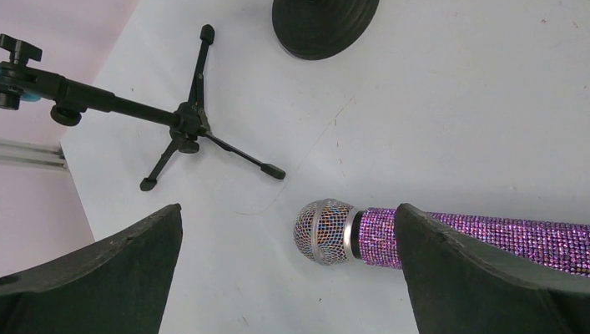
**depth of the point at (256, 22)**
Its depth is about 38.6 cm.

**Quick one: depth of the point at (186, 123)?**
It's roughly 36.5 cm from the lens.

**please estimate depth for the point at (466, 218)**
I'd estimate 22.4 cm.

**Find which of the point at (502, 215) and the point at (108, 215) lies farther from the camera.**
I'd go with the point at (108, 215).

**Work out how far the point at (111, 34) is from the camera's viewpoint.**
It's roughly 56.4 cm from the lens.

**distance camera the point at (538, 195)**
Roughly 22.7 cm from the viewpoint.

